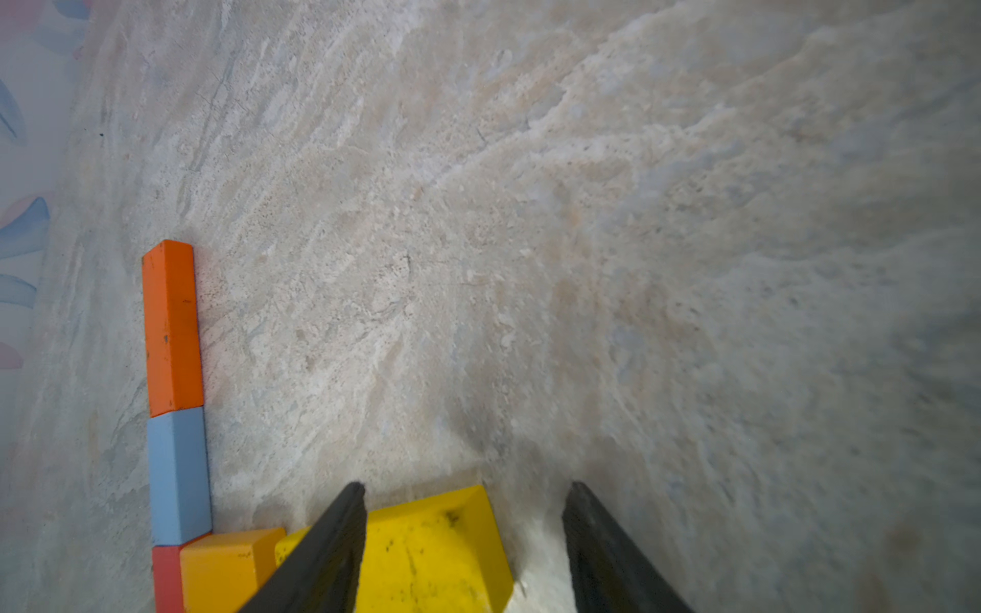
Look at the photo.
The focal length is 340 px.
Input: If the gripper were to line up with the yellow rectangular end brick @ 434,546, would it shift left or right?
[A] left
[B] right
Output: A
